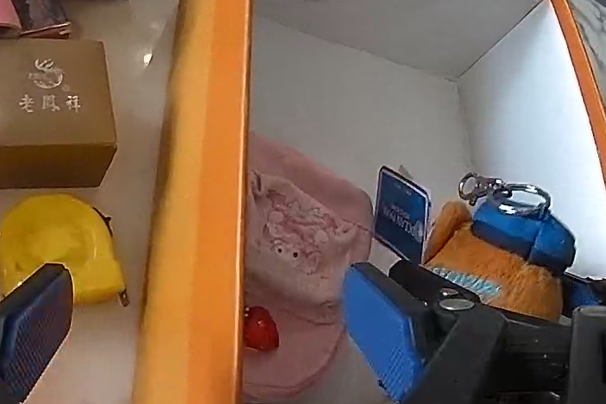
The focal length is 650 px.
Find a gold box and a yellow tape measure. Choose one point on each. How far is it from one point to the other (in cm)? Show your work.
Gold box: at (48, 112), depth ~ 26.6 cm
Yellow tape measure: at (55, 246), depth ~ 26.2 cm
Difference in the image plane ~ 5.6 cm
Depth difference = 26.6 - 26.2 = 0.4 cm
Distance = sqrt(difference in the image plane**2 + depth difference**2) = sqrt(5.6**2 + 0.4**2) = 5.6 cm
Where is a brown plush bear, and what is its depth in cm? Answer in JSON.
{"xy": [495, 272], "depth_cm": 22.9}
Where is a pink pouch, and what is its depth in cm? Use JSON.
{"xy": [297, 220], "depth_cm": 28.2}
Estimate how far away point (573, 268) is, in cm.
29.5
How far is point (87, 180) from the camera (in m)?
0.294
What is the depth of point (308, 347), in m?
0.265
